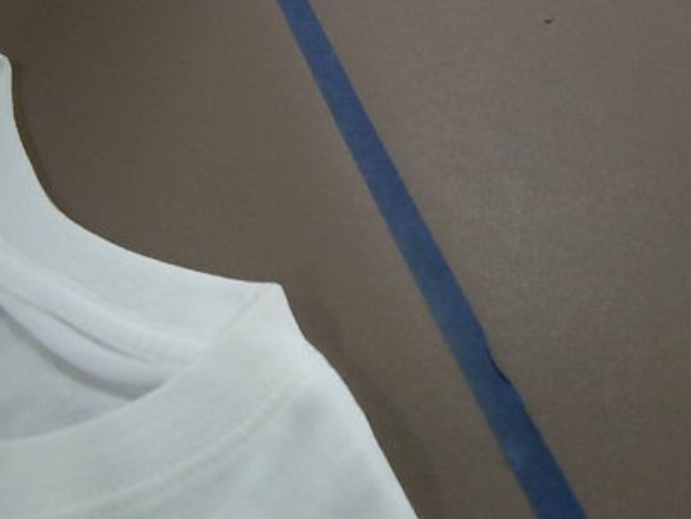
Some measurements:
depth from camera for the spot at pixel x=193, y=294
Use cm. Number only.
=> 21.8
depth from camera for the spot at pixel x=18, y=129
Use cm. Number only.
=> 26.4
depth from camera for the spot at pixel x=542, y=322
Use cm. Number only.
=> 20.2
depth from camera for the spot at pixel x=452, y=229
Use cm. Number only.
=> 22.0
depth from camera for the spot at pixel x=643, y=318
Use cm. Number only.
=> 19.9
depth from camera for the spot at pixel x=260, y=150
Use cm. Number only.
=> 24.5
